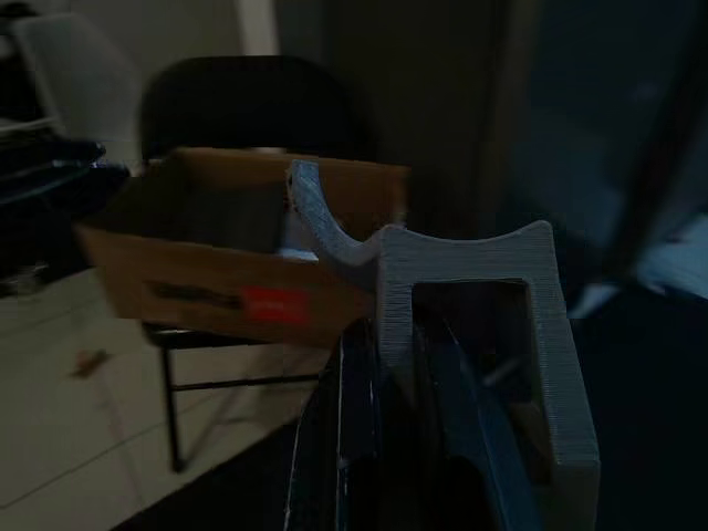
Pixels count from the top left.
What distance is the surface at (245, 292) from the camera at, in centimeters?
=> 64.0 centimeters.
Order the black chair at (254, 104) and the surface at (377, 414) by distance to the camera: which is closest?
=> The surface at (377, 414).
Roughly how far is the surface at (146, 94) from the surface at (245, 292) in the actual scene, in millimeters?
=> 497 millimeters.
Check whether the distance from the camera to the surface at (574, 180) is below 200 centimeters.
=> Yep.
